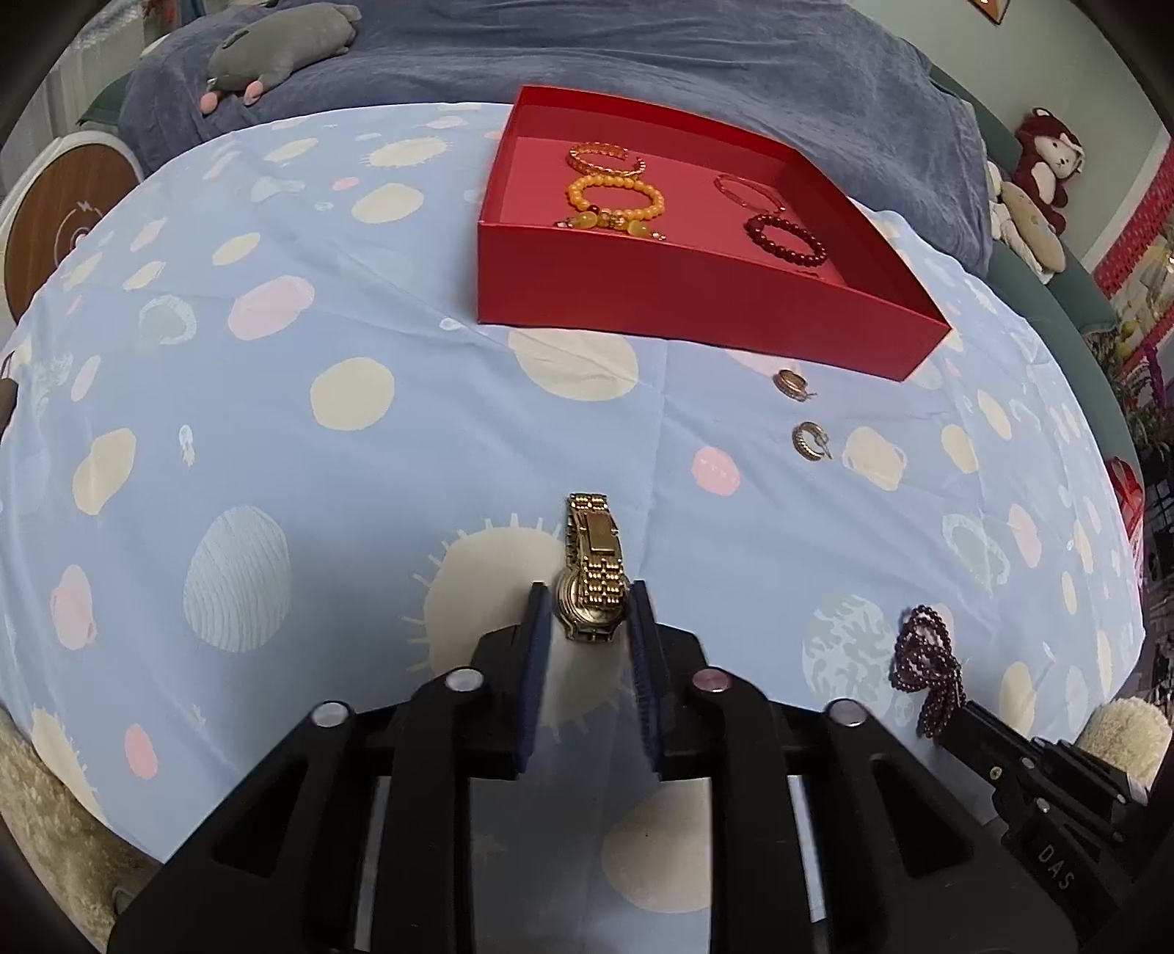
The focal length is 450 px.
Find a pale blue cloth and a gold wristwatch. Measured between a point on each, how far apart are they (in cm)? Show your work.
Pale blue cloth: at (275, 561), depth ~ 11.6 cm
Gold wristwatch: at (593, 584), depth ~ 12.6 cm
Gap in the image plane ~ 10.0 cm
Depth gap = 12.6 - 11.6 = 1.0 cm
Straight-line distance = sqrt(gap in the image plane**2 + depth gap**2) = sqrt(10.0**2 + 1.0**2) = 10.0 cm
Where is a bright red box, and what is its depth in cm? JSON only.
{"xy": [706, 286], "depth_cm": 16.3}
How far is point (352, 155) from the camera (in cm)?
25.0
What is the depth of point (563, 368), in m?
0.171
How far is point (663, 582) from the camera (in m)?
0.138
